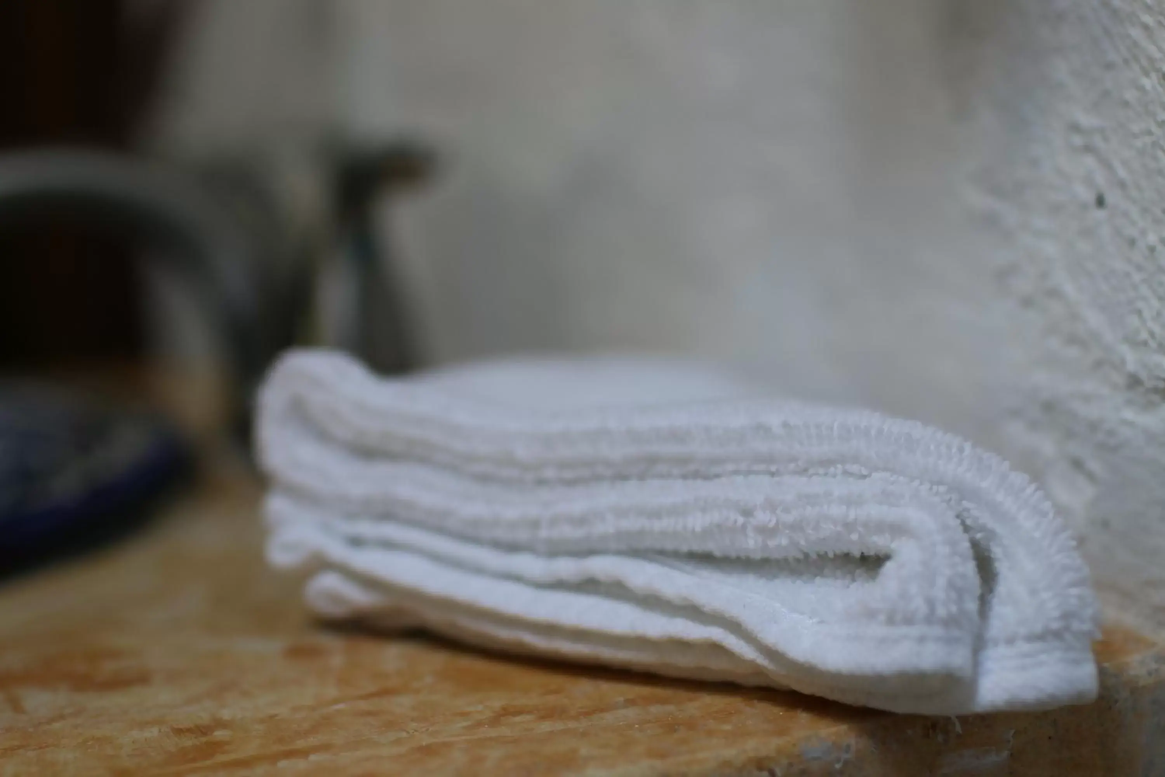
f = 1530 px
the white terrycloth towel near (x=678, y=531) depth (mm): 298
